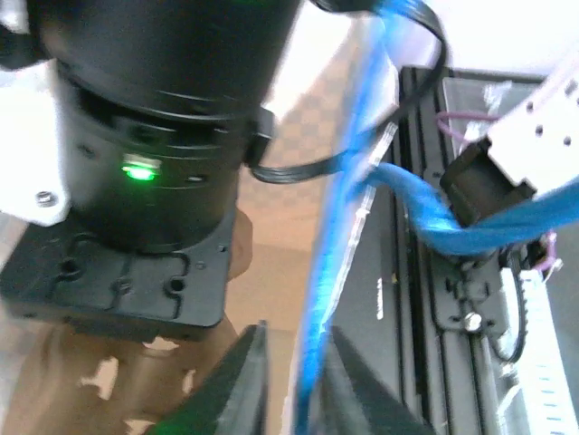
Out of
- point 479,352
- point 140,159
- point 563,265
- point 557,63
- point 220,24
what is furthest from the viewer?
point 557,63

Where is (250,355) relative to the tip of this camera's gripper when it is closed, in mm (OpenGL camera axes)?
(-9, 5, 22)

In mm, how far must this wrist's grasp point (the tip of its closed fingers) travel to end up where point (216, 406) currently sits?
42

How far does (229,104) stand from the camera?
3.10 inches

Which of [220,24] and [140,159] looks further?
[140,159]

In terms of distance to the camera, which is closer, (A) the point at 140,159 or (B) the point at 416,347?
(A) the point at 140,159

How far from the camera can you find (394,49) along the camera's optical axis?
544mm

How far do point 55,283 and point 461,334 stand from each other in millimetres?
359

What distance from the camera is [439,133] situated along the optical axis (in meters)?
0.487

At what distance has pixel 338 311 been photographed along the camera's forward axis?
1.197 ft

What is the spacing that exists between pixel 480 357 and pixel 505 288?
3.14 inches

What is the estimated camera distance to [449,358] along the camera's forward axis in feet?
1.115

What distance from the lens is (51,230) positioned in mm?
110

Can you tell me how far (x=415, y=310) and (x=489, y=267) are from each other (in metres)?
0.095

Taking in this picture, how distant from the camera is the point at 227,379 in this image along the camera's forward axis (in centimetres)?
6.4

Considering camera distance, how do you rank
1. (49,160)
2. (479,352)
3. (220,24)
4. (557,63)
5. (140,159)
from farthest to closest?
(557,63) → (479,352) → (49,160) → (140,159) → (220,24)

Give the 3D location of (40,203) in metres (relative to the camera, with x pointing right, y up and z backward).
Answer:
(-0.078, 0.005, -0.110)

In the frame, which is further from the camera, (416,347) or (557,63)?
(557,63)

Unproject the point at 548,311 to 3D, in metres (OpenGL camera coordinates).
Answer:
(0.270, -0.095, -0.367)

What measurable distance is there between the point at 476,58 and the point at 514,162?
0.372 meters

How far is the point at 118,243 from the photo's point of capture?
0.111 meters

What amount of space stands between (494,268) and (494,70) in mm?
355

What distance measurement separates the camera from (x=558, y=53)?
0.522 metres

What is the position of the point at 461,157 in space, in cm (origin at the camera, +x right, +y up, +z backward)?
(14.4, 5.3, -29.6)

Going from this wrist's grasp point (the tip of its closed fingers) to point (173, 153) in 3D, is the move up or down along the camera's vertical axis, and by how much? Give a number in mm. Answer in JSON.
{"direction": "up", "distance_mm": 49}

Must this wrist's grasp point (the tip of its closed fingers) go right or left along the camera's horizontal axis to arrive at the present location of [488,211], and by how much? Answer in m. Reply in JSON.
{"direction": "right", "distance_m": 0.157}

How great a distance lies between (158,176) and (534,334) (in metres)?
0.406
